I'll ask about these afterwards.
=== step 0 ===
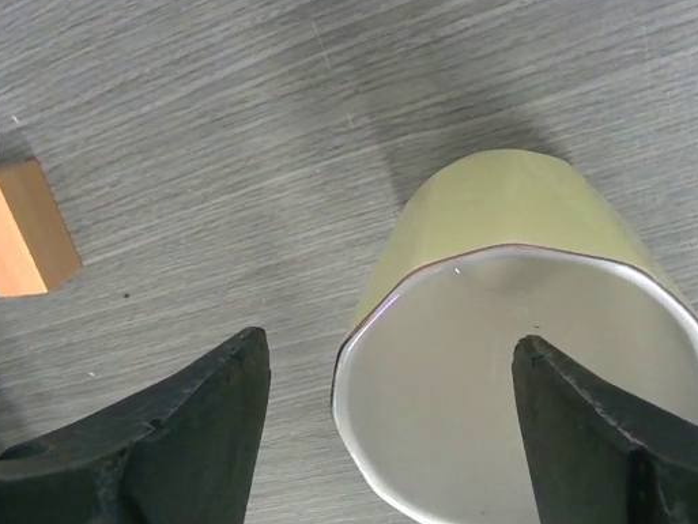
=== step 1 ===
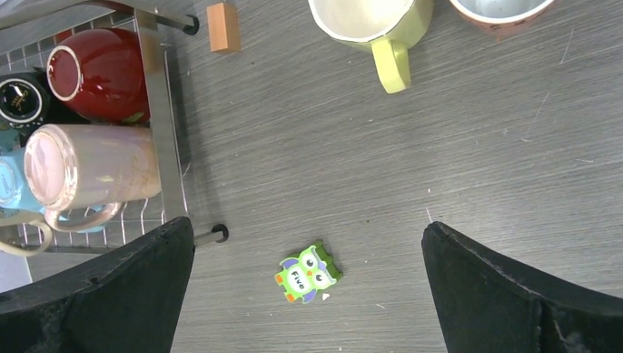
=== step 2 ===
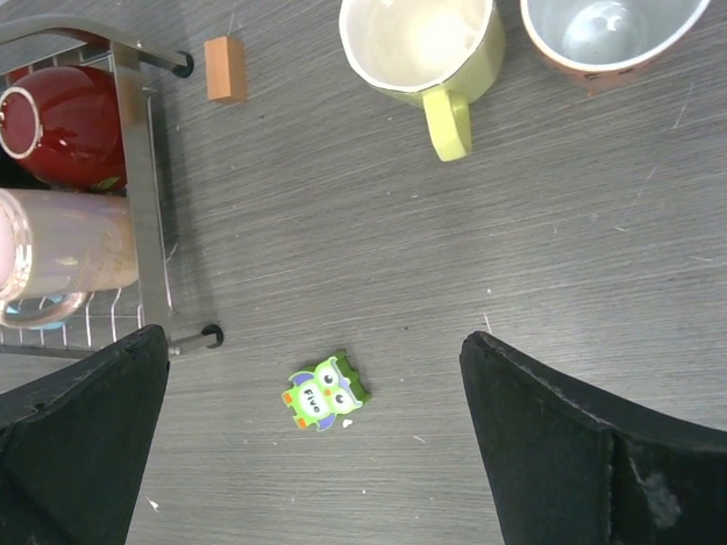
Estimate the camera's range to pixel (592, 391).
~10.0 centimeters.
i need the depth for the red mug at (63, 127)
~38.5 centimeters.
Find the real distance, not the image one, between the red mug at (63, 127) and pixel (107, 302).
~21.5 centimeters.
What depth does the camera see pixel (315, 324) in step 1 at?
~46.2 centimeters.
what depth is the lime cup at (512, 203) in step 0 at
~13.6 centimeters.
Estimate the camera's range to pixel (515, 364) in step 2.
~11.4 centimeters.
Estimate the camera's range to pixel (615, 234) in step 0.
~12.5 centimeters.
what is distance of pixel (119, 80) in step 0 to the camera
~23.2 centimeters.
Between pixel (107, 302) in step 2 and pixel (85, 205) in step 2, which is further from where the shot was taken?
Pixel (107, 302) in step 2.
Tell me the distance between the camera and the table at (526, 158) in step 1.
~34.6 centimeters.
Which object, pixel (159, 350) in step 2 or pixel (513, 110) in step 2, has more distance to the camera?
Pixel (513, 110) in step 2.
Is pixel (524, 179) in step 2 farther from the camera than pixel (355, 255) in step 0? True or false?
True.
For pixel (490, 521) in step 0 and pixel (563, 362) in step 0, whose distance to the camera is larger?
Pixel (490, 521) in step 0.
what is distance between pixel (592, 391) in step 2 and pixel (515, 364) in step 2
~1.8 centimeters.
